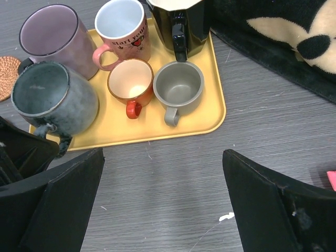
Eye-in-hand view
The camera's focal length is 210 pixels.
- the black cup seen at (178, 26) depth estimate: 23.6 centimeters
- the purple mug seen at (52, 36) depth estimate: 32.4 centimeters
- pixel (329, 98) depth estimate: 28.0 centimeters
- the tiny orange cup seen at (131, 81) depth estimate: 31.5 centimeters
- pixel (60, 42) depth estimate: 33.4 centimeters
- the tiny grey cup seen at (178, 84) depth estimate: 31.0 centimeters
